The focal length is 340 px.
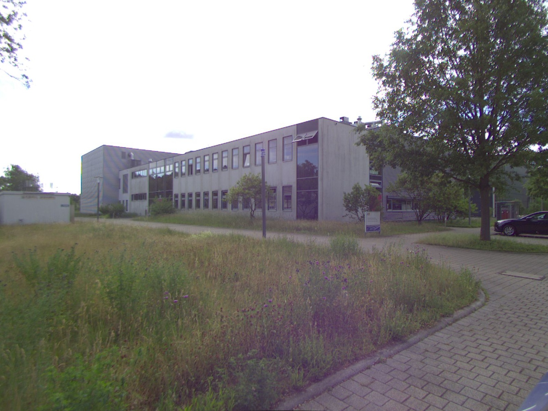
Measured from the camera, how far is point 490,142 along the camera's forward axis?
1197 centimetres

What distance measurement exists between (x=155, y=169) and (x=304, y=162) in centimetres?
2885

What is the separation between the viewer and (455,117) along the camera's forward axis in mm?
11243

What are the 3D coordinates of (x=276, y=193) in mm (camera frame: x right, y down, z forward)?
(186, -919, 27267)

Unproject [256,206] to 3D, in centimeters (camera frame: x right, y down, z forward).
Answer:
(-161, 10, 3102)

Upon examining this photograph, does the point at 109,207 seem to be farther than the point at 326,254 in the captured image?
Yes

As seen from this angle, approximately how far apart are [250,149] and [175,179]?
1624cm

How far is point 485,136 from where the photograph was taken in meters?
13.4

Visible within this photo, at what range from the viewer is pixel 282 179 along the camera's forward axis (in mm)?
28384

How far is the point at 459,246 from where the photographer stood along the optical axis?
12685 millimetres

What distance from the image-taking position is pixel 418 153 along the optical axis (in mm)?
12884

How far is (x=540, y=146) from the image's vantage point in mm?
12038

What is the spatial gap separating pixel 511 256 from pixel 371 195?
12.8 metres

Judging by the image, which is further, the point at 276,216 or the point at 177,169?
the point at 177,169

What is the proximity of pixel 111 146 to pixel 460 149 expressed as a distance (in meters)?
61.1

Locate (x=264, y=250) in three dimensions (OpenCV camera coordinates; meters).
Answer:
(-0.27, 1.24, 9.70)

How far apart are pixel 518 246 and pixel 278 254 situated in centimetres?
926

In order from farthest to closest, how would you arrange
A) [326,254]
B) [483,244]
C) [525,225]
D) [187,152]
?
1. [187,152]
2. [525,225]
3. [483,244]
4. [326,254]

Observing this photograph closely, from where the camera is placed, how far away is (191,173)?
40.6m

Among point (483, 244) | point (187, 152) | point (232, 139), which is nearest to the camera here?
point (483, 244)

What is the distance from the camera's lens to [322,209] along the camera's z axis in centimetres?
2502

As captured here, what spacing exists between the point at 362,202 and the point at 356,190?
1.00 metres
